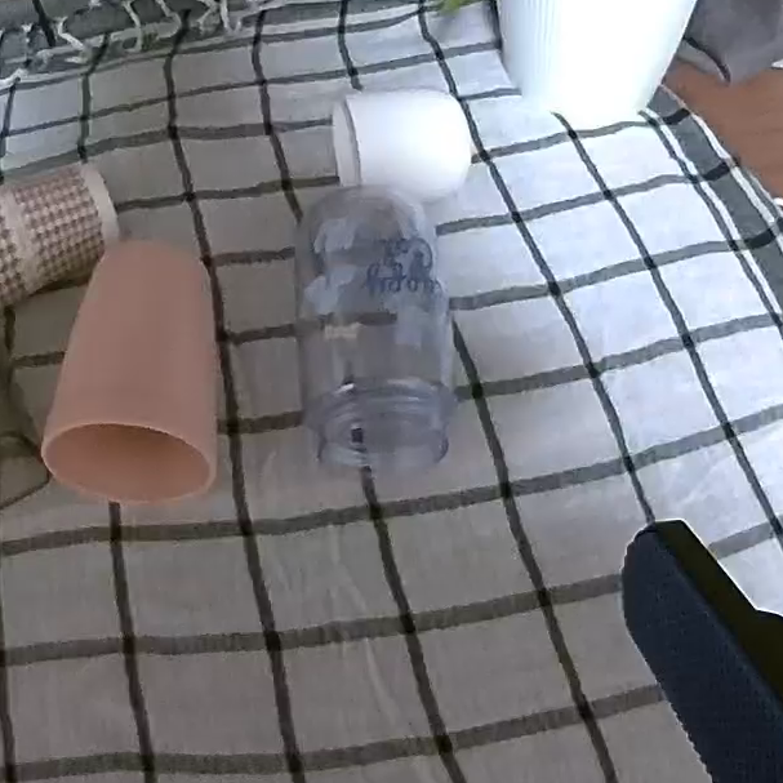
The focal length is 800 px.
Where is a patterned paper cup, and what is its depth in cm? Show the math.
Position in the image: (25, 240)
Edge pixels: (16, 183), (42, 291)
Size in pixels = √((42 - 16)² + (291 - 183)²) = 111 px
Real size ≈ 5.9 cm
Depth = focal length · real size / size in pixels = 800 · 5.9 / 111 = 42.5 cm
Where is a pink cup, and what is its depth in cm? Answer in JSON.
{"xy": [137, 377], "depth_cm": 31.7}
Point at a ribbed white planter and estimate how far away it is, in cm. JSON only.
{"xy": [608, 9], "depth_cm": 40.2}
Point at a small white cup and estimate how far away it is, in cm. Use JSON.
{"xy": [405, 138], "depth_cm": 39.9}
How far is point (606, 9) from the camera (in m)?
0.402
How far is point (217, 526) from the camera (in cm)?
33.9
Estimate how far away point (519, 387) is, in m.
0.367
